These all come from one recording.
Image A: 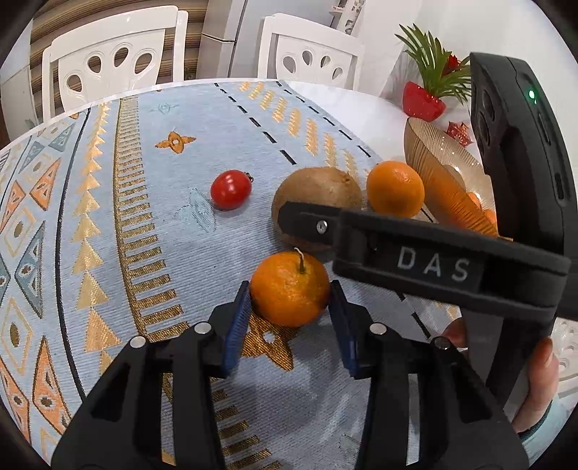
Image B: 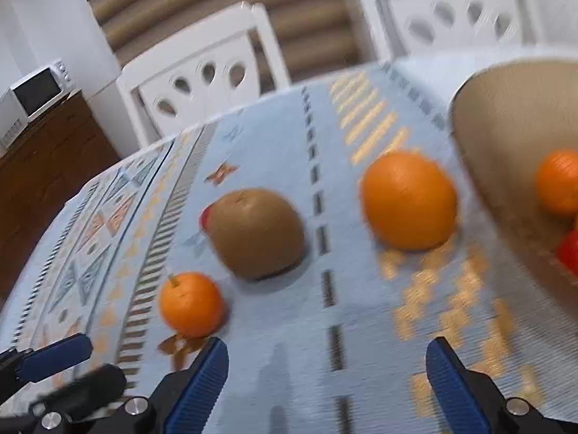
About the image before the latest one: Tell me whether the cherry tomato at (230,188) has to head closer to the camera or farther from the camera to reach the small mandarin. Closer
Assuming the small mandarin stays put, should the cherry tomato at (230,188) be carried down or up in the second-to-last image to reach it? Down
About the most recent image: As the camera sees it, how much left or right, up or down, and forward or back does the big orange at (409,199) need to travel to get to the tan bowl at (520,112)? 3.9 inches to the right / 3.0 inches up / 1.2 inches forward
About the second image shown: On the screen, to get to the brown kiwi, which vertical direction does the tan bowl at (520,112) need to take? Down
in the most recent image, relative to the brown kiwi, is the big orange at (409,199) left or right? Right
